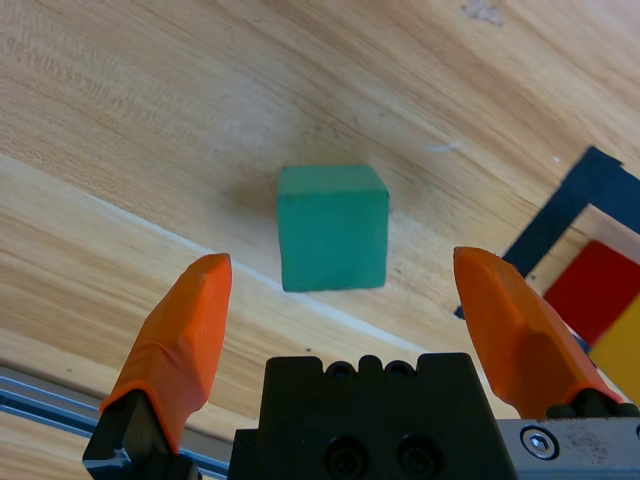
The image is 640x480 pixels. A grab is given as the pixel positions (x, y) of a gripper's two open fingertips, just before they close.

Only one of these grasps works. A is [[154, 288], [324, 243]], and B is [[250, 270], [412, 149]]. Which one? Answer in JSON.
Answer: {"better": "B", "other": "finger_hits_object"}

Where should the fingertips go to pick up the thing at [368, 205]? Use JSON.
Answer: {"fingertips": [[257, 217], [398, 212]]}

